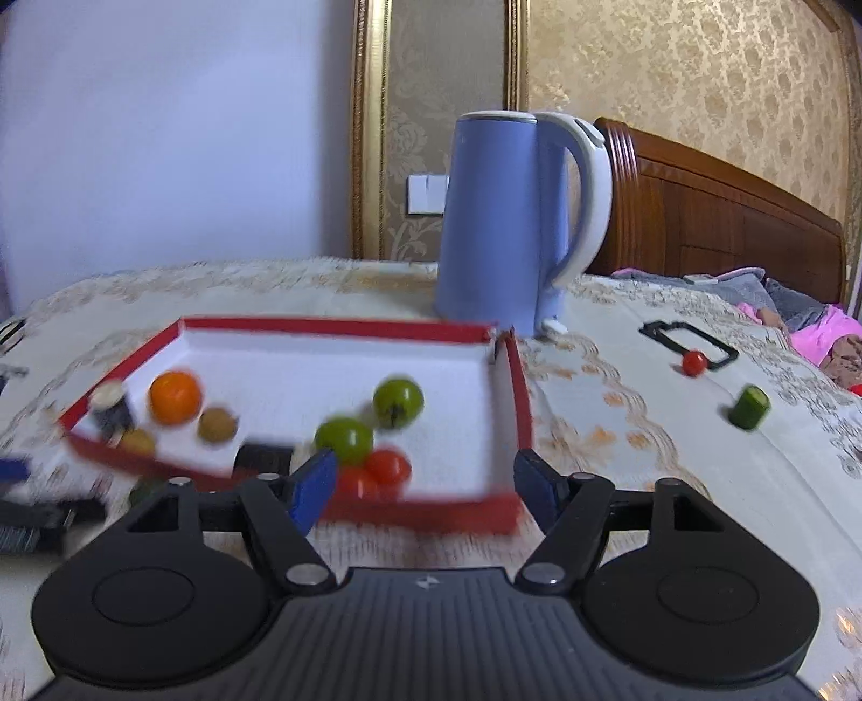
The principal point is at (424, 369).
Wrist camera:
1. Determine the vector, in mm, from the camera's origin to the blue kettle, with components along x right, y up, z forward.
(81, 99, 375)
